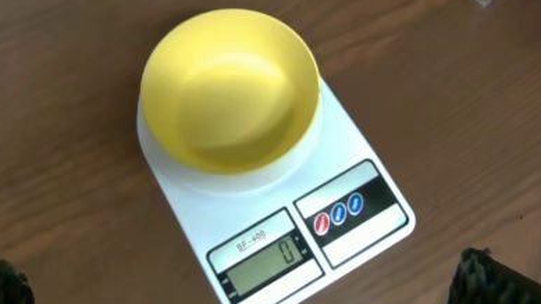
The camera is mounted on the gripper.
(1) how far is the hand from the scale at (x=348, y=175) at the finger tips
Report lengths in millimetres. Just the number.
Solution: 254
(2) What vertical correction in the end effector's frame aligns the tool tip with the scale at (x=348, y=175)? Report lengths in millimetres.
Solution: down by 109
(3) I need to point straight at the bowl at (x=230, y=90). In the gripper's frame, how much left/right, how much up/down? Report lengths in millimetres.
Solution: left by 7, down by 54
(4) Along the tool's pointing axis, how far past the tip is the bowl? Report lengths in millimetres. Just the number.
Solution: 245
